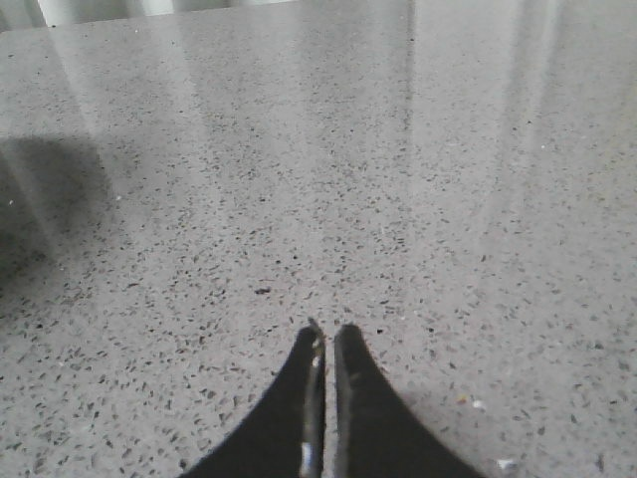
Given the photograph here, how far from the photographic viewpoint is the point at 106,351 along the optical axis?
0.17 meters

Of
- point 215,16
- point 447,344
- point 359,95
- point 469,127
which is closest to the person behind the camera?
point 447,344

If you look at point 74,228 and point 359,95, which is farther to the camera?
point 359,95

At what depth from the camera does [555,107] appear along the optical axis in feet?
1.00

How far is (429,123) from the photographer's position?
0.30 m

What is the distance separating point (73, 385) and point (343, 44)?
368 millimetres

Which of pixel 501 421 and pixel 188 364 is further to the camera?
pixel 188 364

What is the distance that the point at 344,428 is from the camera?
0.08 m

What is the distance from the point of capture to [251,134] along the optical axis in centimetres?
30.8

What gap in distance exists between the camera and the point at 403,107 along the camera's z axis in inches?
12.75

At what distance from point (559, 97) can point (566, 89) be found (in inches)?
0.59

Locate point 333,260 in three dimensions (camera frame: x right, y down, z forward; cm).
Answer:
(0.5, 1.3, 20.4)

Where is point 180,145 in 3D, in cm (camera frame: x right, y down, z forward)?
(-8.8, -5.1, 30.3)

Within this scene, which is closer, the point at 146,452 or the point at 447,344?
the point at 146,452

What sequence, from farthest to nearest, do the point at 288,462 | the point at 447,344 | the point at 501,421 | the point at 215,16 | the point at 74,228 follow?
the point at 215,16 → the point at 74,228 → the point at 447,344 → the point at 501,421 → the point at 288,462

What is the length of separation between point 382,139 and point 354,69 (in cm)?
12.6

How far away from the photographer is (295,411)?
78 millimetres

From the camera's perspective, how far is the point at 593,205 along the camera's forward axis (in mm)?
220

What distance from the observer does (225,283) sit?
198 millimetres

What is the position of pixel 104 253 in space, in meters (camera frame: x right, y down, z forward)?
(-0.098, 0.011, 0.221)

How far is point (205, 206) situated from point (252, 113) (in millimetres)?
114
